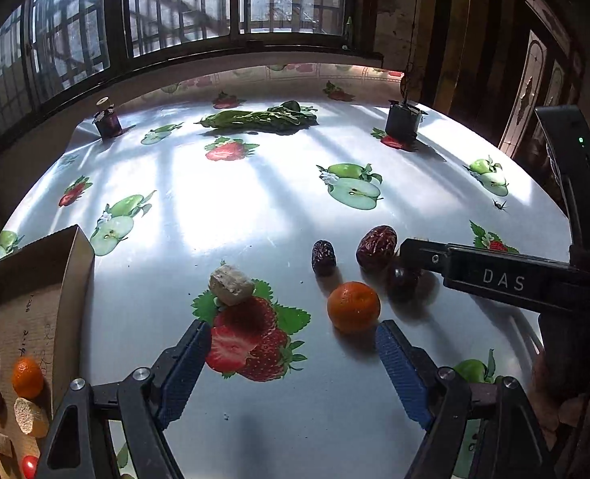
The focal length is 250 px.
[request] In this picture, how far from the camera is the spot at pixel (437, 348)?
[reply] 140 millimeters
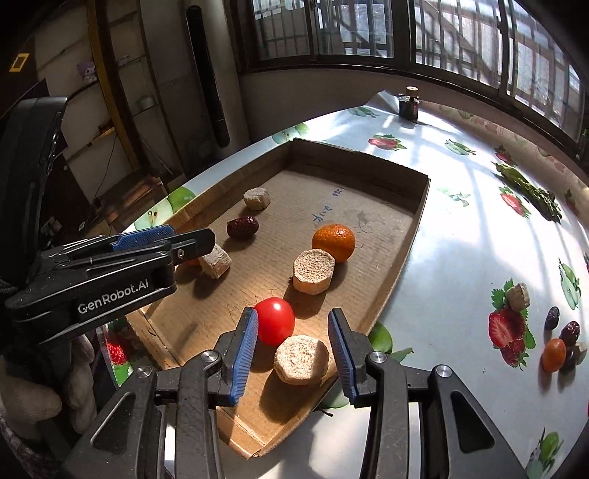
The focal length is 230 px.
[request] In this picture, how far from the camera is the spot at pixel (303, 229)?
[reply] 223 millimeters
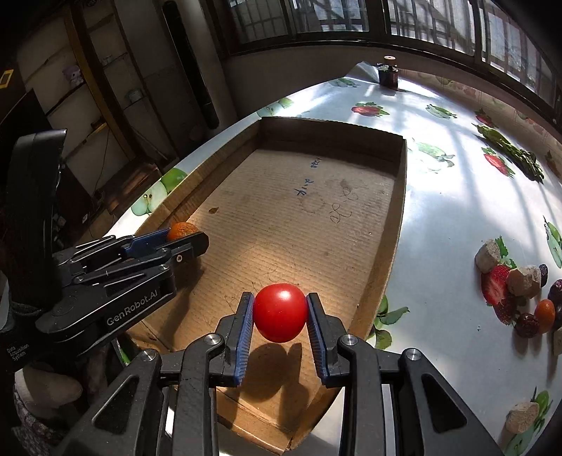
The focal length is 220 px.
[request] In this picture, how far from the camera is the spot at pixel (399, 284)?
[reply] 144 millimeters
